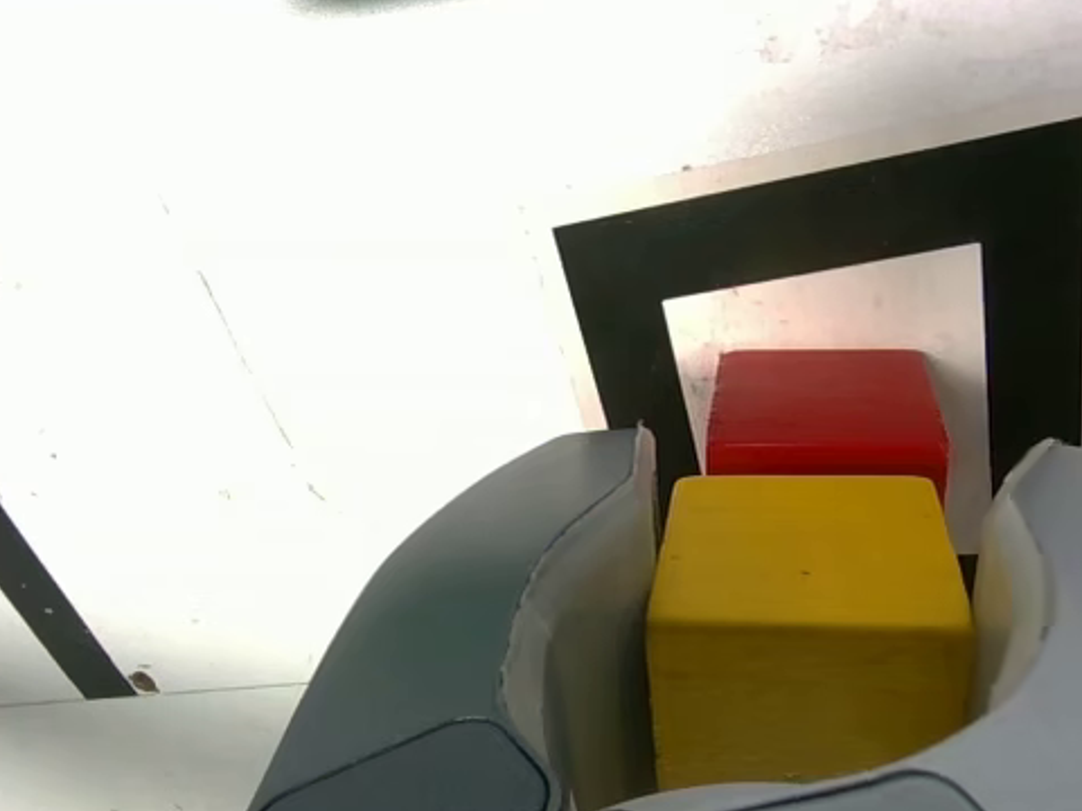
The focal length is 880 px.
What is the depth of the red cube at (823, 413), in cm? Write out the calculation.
True size ≈ 4.0 cm
Edges: (714, 401), (942, 426)
Apparent size = √((942 - 714)² + (426 - 401)²) = 229 px
Depth = focal length × true size / apparent size = 880 × 4.0 / 229 = 15.4 cm
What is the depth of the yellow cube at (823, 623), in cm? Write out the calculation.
True size ≈ 3.9 cm
Edges: (648, 636), (967, 614)
Apparent size = √((967 - 648)² + (636 - 614)²) = 320 px
Depth = focal length × true size / apparent size = 880 × 3.9 / 320 = 10.7 cm
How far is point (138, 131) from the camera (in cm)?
17.4
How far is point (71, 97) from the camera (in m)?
0.17
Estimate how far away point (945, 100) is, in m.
0.15
